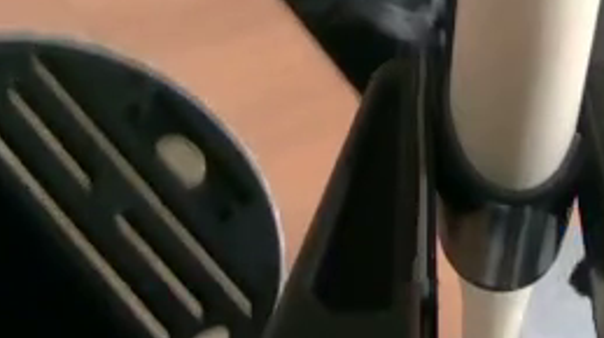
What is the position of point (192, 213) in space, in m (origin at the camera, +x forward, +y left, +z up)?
(0.264, 0.035, -0.014)

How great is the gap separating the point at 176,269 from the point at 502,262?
155 millimetres

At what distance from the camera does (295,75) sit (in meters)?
0.637

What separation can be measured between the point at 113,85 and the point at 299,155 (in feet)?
1.038

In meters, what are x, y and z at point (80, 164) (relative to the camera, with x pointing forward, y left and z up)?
(0.254, 0.067, 0.002)

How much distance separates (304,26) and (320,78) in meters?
0.050

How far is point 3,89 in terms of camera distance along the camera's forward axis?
25.6 cm

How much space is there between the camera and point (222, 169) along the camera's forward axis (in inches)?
11.06

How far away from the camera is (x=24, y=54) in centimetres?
26.6

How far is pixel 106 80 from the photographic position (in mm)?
278

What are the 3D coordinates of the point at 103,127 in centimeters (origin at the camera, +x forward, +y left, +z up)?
(26.7, 6.3, 1.4)

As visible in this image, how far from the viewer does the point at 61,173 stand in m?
0.249

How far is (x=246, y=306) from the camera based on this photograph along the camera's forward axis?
0.252 m

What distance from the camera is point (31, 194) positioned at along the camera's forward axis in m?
0.240

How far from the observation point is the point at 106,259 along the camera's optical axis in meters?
0.239
